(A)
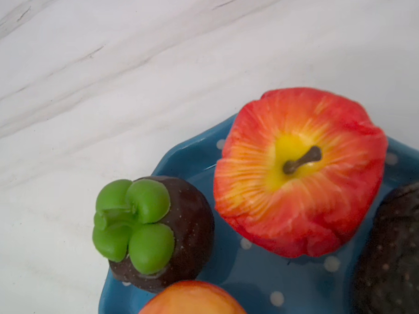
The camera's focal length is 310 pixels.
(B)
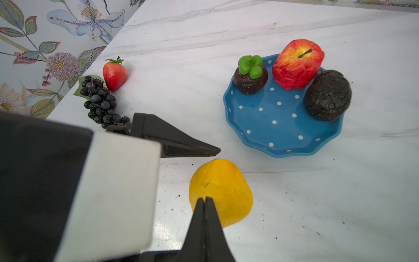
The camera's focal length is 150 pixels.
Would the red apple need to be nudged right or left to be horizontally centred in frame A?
Left
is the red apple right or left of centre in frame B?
Right
